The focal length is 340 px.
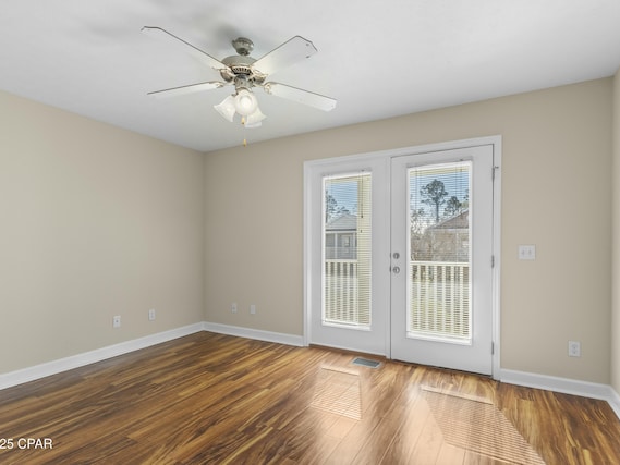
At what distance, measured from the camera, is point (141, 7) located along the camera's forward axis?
1.89m

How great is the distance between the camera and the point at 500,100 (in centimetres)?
298

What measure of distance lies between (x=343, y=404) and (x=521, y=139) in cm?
265

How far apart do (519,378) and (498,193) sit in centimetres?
161

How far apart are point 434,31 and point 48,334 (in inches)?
159

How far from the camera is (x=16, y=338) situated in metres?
3.05

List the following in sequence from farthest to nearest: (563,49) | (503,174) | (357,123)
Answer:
(357,123)
(503,174)
(563,49)

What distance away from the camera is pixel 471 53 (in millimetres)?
2284

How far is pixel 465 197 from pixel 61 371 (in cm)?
415

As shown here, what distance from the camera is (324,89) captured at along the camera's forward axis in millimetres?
2861

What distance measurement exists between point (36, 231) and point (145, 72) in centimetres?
182

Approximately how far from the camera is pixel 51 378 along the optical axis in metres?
3.16

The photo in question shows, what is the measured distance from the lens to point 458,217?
318cm

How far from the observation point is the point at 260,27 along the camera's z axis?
203cm

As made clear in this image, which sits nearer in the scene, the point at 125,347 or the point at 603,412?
the point at 603,412

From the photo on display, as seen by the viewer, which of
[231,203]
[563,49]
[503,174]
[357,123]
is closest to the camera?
[563,49]

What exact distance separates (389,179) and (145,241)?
9.65 ft

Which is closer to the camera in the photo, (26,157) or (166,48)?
(166,48)

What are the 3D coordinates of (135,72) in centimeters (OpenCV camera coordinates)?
(-131, -121, 262)

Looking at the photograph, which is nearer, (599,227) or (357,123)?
(599,227)

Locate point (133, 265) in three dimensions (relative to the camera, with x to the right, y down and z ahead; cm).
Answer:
(-204, 38, 403)

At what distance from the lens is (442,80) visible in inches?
105

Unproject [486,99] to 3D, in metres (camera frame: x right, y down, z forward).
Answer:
(1.60, -1.20, 3.03)
